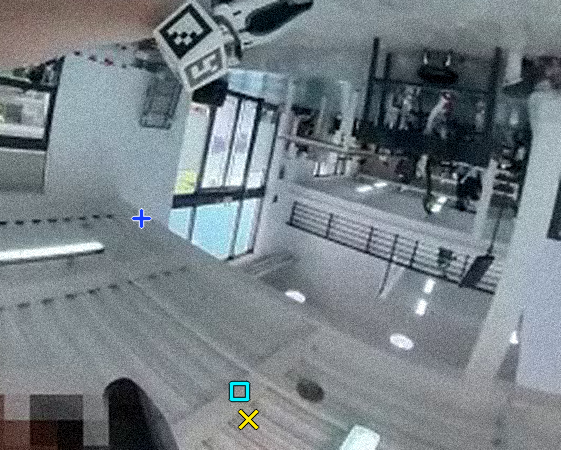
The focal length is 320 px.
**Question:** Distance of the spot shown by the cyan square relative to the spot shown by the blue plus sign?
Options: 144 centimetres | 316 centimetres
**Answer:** 316 centimetres

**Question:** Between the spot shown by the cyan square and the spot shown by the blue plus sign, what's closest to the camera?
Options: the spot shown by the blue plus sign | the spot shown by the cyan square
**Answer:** the spot shown by the cyan square

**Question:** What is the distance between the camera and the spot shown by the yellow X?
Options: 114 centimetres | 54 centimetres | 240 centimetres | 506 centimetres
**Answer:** 240 centimetres

